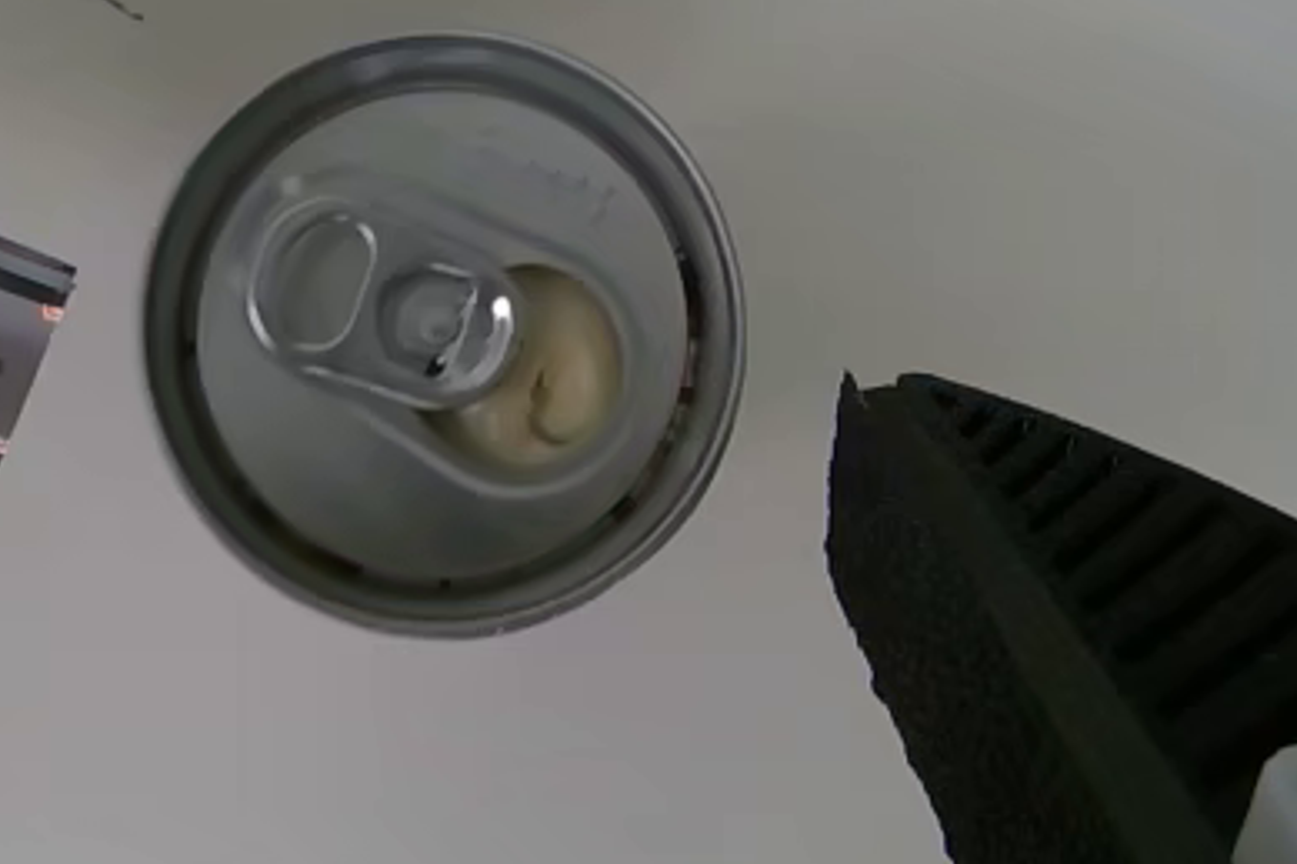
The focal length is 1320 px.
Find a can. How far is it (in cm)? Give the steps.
Position in the image: (445, 298)
Edges: (145, 335), (741, 335)
Apparent size = 741 - 145 = 596 px
Real size ≈ 12.1 cm
Distance from the camera = focal length · real size / apparent size = 1320 · 12.1 / 596 = 26.8 cm
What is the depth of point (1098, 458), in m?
0.096
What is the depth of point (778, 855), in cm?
25.6
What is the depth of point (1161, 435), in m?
0.267
